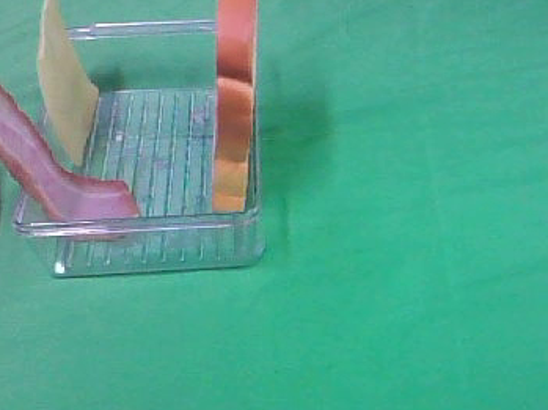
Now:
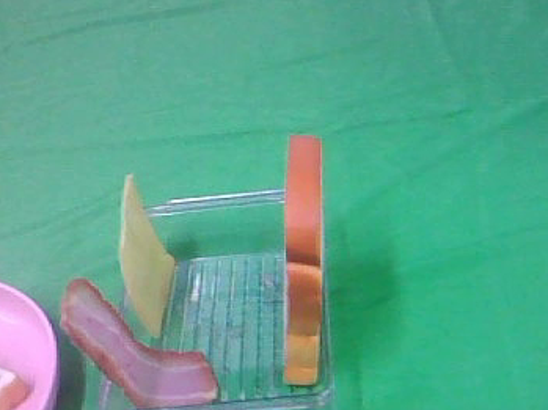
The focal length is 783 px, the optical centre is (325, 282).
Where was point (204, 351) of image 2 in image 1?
[128, 180]
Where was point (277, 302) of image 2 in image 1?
[206, 136]
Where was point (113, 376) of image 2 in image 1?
[30, 189]
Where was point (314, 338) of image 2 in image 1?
[243, 165]
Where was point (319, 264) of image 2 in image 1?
[251, 83]
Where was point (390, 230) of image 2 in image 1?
[325, 72]
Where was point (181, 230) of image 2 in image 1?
[105, 61]
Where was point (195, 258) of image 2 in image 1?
[120, 90]
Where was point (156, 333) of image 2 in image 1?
[78, 161]
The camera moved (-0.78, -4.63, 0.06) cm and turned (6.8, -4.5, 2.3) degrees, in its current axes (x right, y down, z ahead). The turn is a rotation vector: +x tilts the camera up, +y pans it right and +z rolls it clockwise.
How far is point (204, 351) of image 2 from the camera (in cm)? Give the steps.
Same point in image 1: (128, 180)
Lens distortion: small
Without the rotation = (128, 180) rotated by (-6.8, 4.5, -2.3) degrees = (192, 281)
Parallax in y = 281 - 351 = -70 px
Pixels from centre = 281 - 282 = -1 px
Depth = (focal length * move down - pixels from centre * move ahead) / parallax = (783 * (-4.63) - (-1) * 0.06) / (-70) = (-3625.29 - (-0.06)) / (-70) = -3625.23 / (-70) = 51.8 cm
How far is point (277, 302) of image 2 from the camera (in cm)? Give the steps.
Same point in image 1: (206, 136)
Lens distortion: small
Without the rotation = (206, 136) rotated by (-6.8, 4.5, -2.3) degrees = (266, 235)
Parallax in y = 235 - 302 = -67 px
Pixels from centre = 235 - 282 = -47 px
Depth = (focal length * move down - pixels from centre * move ahead) / parallax = (783 * (-4.63) - (-47) * 0.06) / (-67) = (-3625.29 - (-2.82)) / (-67) = -3622.47 / (-67) = 54.1 cm
